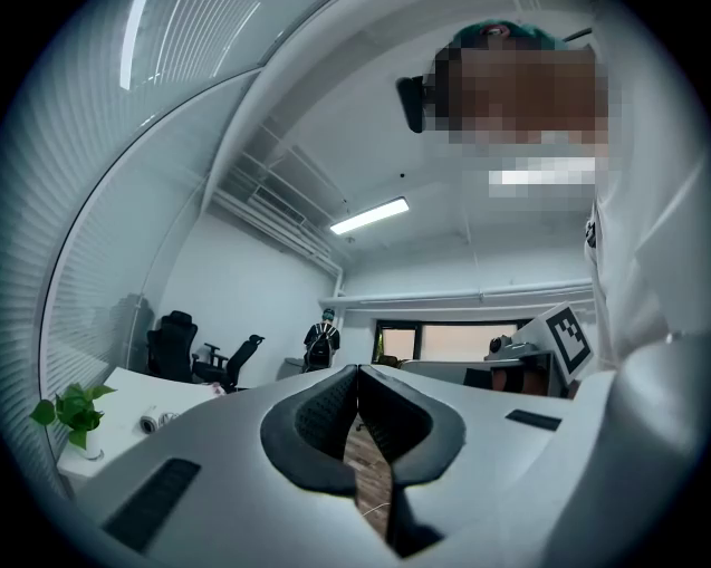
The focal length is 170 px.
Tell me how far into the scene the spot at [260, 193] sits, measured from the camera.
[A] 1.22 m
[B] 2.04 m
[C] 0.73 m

[B] 2.04 m

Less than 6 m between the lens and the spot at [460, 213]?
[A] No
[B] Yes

[B] Yes

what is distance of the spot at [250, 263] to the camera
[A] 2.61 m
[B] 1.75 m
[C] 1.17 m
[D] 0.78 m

[A] 2.61 m

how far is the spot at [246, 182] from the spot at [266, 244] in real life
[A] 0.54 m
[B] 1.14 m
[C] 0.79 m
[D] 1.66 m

[B] 1.14 m

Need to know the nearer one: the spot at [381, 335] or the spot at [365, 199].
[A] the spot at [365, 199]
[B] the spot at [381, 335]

[A] the spot at [365, 199]

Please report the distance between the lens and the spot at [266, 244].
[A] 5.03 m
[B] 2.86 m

[B] 2.86 m

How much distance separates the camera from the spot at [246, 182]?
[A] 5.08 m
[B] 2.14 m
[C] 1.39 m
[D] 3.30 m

[B] 2.14 m

